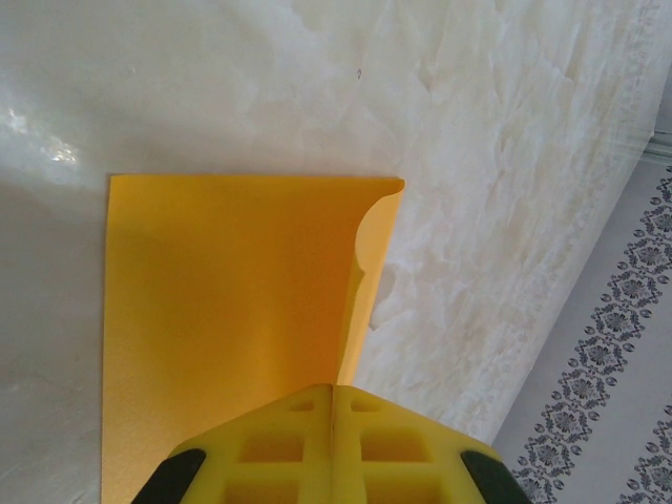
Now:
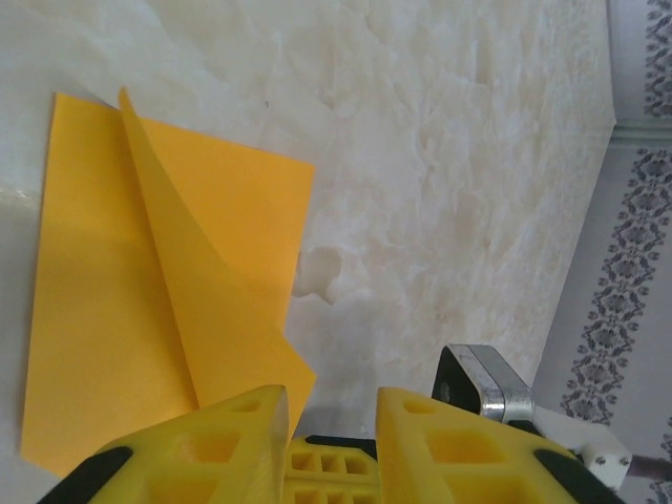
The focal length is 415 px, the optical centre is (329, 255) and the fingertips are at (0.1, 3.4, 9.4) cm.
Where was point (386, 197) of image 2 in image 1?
[454, 206]
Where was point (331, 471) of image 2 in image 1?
out of view
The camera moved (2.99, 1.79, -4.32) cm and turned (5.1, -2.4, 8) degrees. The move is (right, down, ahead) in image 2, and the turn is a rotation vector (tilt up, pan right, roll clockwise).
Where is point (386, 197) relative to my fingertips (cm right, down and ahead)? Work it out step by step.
In image 1: (454, 206)
Lens distortion: small
Corrected for the turn = (454, 206) rotated by (-5.1, 2.4, -8) degrees = (466, 224)
Shift in x = 466 - 386 = 80 px
Pixels from centre = 466 - 329 = 137 px
Depth = (focal length * move right - pixels from centre * move ahead) / shift = (415 * 2.99 - 137 * (-4.32)) / 80 = (1240.85 - (-591.84)) / 80 = 1832.69 / 80 = 22.9 cm
Right of the camera = (x - centre x) * depth / focal length = (386 - 329) * 22.9 / 415 = 3.1 cm
Down from the camera = (y - centre y) * depth / focal length = (197 - 255) * 22.9 / 415 = -3.2 cm
Offset = (right, down, depth) - fingertips = (3.1, -3.2, 22.9) - (0.1, 3.4, 9.4) = (3.0, -6.6, 13.5) cm
Would closing now pinch that exact spot? no
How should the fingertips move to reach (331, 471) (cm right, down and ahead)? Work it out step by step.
In image 1: out of view, so can't triangulate
Depth by eye ≈ 18.0 cm
Right of the camera = (x - centre x) * depth / focal length = (331 - 329) * 18.0 / 415 = 0.1 cm
Down from the camera = (y - centre y) * depth / focal length = (471 - 255) * 18.0 / 415 = 9.4 cm
Offset = (right, down, depth) - fingertips = (0.1, 9.4, 18.0) - (0.1, 3.4, 9.4) = (0.0, 6.0, 8.6) cm
Would closing now pinch that exact spot? no
